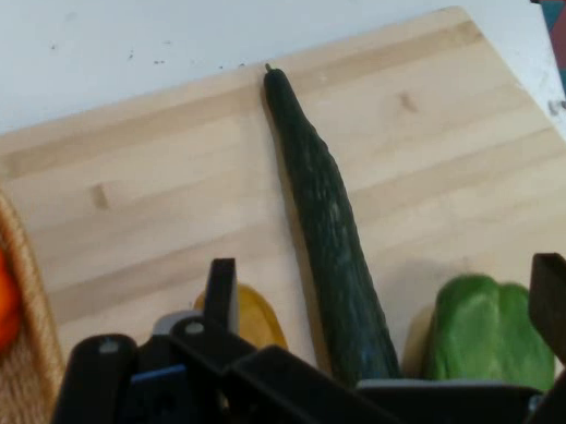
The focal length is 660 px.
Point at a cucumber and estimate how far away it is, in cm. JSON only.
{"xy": [356, 330], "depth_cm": 38.1}
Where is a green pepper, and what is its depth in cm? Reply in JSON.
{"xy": [483, 339], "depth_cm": 35.4}
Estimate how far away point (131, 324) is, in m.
0.428
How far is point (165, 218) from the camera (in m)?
0.470
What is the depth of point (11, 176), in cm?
49.0
